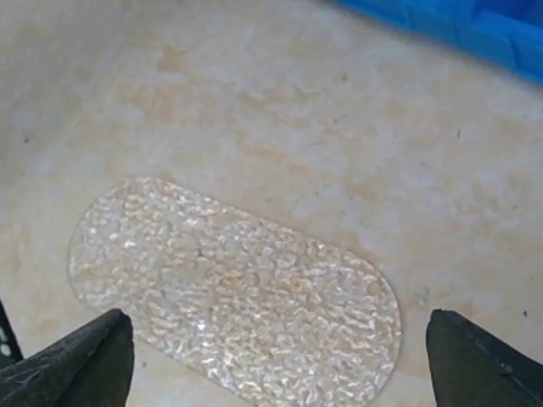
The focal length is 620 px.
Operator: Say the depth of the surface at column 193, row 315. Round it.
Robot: 44 cm.
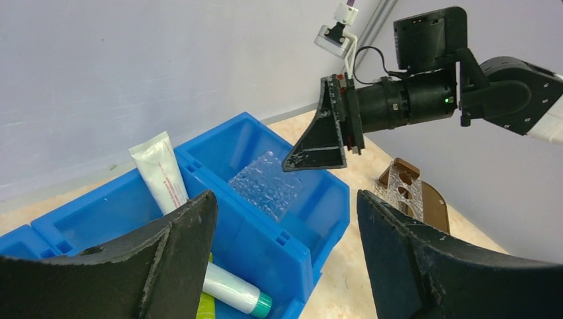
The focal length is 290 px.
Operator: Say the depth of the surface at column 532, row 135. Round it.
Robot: 29 cm.
